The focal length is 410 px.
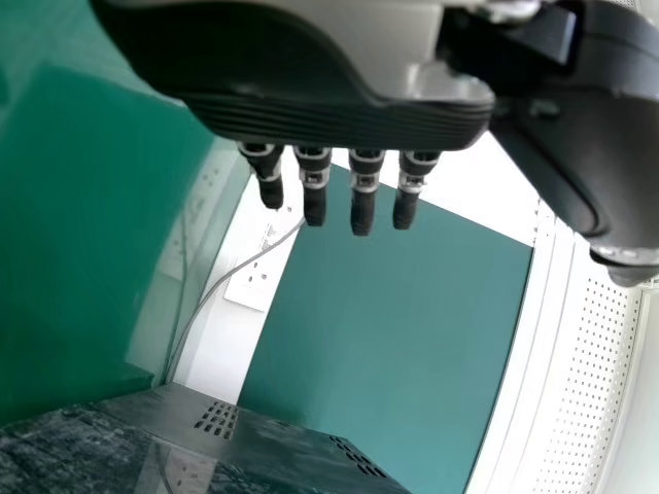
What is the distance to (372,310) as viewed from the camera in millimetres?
599

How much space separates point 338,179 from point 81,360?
1.563ft

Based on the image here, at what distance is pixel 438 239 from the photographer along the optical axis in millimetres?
653

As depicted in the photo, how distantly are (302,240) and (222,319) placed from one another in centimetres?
16.1

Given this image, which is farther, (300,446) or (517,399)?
(517,399)

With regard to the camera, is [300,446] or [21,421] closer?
[21,421]

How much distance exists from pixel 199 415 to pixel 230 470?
0.464ft

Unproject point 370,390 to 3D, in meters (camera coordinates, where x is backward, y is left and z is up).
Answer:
(-0.573, -0.046, -0.231)

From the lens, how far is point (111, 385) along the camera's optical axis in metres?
0.267

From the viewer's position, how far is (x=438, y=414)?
0.590m

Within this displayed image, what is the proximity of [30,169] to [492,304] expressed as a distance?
2.183 ft

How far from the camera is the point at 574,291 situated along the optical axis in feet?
2.319

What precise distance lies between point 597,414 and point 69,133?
915mm

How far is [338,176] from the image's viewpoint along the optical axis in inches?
24.94

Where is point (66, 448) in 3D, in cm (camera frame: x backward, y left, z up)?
(-13.9, 11.9, -9.4)

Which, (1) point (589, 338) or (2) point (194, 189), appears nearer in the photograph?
(2) point (194, 189)

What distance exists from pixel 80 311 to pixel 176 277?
0.176m

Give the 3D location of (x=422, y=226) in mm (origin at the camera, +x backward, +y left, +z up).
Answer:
(-651, -136, 12)

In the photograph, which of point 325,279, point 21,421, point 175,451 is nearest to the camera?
point 21,421

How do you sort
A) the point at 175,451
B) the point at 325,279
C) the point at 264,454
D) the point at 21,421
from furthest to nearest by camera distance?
the point at 325,279 > the point at 264,454 > the point at 175,451 > the point at 21,421

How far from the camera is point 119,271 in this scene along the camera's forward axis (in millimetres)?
245

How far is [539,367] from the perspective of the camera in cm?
65.0

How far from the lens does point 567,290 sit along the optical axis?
0.704 m
